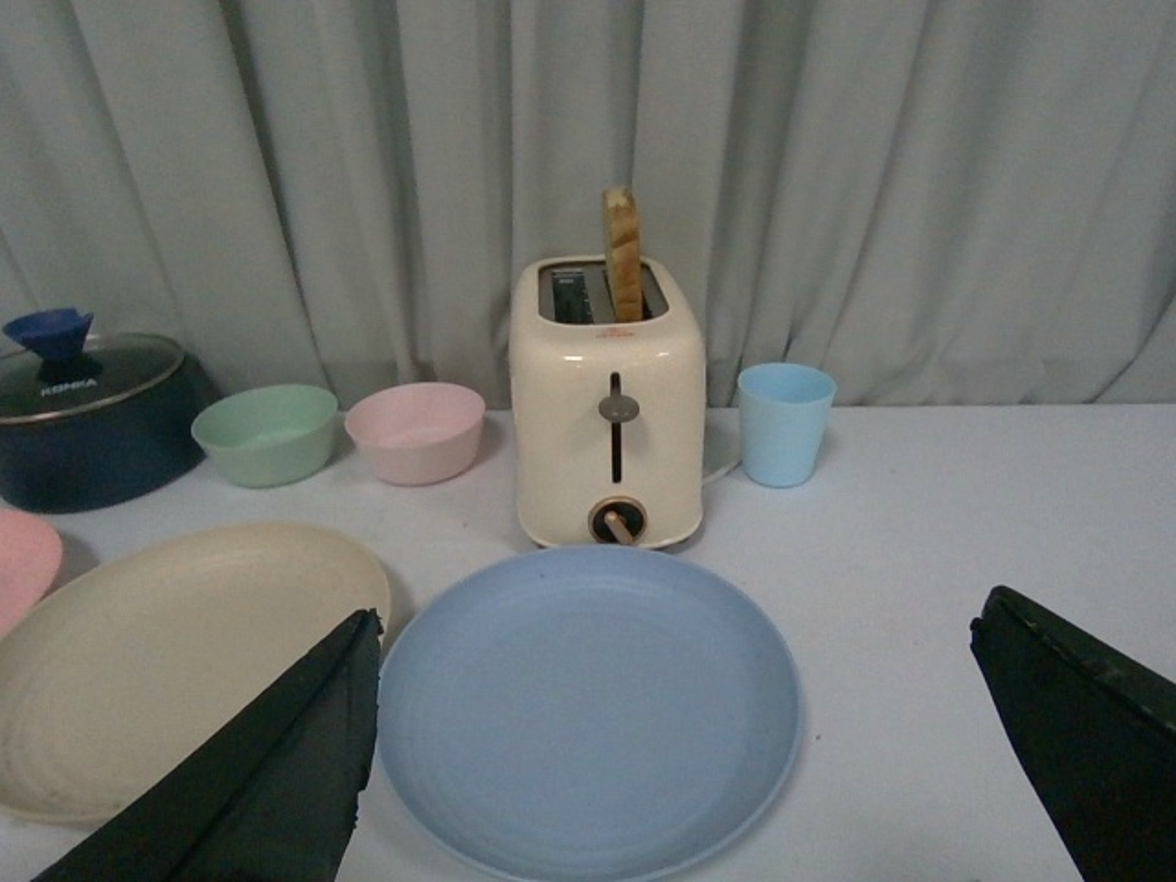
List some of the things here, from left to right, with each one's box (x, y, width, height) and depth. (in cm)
1. beige plate: [0, 522, 391, 301]; 43.8 cm
2. dark blue cooking pot: [0, 334, 217, 179]; 57.0 cm
3. pink bowl: [0, 509, 62, 127]; 52.7 cm
4. green bowl: [191, 384, 147, 103]; 67.9 cm
5. pink bowl: [345, 382, 140, 103]; 67.7 cm
6. blue plate: [379, 546, 422, 336]; 40.2 cm
7. cream toaster: [509, 255, 197, 293]; 43.9 cm
8. bread slice: [603, 187, 40, 136]; 49.2 cm
9. light blue cup: [739, 362, 97, 125]; 56.1 cm

